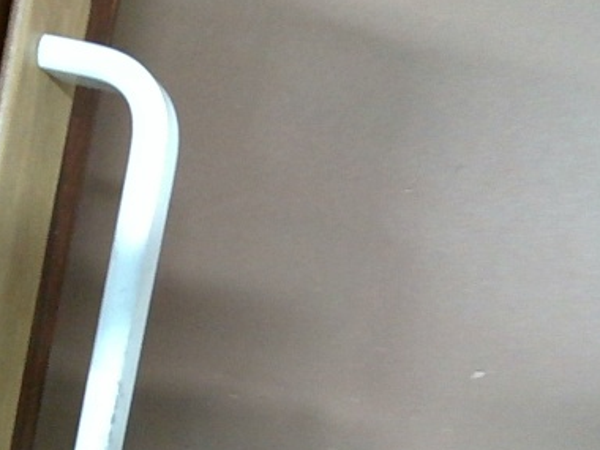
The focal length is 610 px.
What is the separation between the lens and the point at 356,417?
0.27 meters

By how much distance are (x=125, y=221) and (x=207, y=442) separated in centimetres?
17.7

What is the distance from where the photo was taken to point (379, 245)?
0.886 feet

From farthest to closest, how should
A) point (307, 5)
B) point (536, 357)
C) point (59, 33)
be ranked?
point (307, 5), point (536, 357), point (59, 33)

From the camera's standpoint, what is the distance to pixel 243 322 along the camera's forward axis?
10.86 inches

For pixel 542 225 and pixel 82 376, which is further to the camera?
pixel 82 376

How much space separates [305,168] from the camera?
0.28 m

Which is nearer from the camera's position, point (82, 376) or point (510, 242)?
point (510, 242)

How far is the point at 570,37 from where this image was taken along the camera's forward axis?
0.27 meters

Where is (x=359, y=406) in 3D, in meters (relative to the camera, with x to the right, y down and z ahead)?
(0.026, 0.081, 0.267)

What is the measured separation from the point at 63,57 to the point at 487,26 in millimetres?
193

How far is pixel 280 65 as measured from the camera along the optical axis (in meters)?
0.28

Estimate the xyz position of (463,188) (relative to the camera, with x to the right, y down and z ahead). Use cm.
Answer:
(7.0, -1.5, 26.7)

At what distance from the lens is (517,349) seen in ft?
0.85

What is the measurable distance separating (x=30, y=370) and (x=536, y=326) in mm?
199

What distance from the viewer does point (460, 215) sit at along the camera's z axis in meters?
0.27

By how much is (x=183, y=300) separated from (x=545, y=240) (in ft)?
0.53

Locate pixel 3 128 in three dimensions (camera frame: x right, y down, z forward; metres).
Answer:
(-0.065, -0.021, 0.134)

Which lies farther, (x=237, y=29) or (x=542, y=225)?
(x=237, y=29)

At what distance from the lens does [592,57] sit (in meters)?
0.26

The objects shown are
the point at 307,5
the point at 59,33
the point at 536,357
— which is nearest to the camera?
the point at 59,33

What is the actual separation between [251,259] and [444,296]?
8.7 centimetres

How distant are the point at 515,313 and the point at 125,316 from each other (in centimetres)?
18.5
